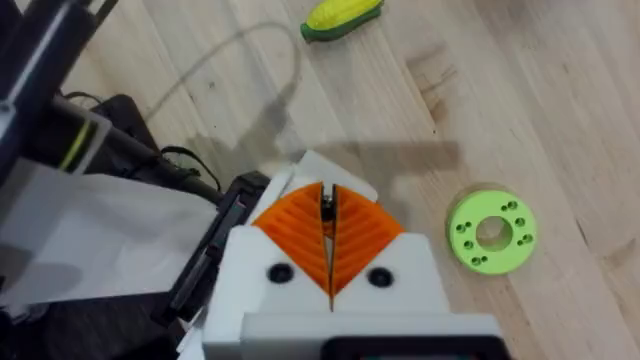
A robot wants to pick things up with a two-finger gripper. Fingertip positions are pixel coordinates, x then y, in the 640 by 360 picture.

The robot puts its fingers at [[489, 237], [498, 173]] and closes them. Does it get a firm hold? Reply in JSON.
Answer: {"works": true}

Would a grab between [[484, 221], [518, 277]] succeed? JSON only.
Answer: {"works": true}

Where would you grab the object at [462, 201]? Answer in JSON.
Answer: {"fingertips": [[461, 272], [487, 229]]}

